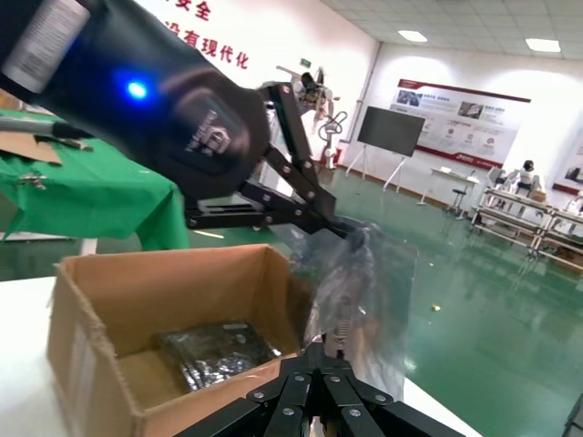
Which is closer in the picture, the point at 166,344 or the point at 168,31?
the point at 168,31

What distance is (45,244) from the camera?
7.312 ft

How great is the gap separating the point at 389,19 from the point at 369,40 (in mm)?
1100

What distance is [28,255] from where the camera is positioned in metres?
2.05

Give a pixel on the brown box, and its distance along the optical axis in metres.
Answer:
(138, 292), 0.474 metres

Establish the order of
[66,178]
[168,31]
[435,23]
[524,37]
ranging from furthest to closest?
[435,23], [524,37], [66,178], [168,31]

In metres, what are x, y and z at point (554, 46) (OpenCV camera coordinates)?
(4.257, -2.841, 5.761)

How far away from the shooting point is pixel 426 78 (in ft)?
24.13

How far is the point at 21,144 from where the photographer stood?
119.3 cm

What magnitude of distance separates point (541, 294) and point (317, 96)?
314.8 centimetres

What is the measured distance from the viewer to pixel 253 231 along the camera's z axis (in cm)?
328.9

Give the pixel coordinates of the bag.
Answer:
[359,273]

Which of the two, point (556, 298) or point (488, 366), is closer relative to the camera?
point (488, 366)

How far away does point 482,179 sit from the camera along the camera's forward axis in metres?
6.69

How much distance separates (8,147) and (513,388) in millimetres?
2627

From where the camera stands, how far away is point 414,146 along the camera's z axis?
7.02 m

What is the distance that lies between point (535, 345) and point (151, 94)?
3203 mm

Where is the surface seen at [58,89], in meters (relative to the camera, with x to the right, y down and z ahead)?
(-0.109, -0.061, 0.163)

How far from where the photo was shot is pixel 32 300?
56.3 cm
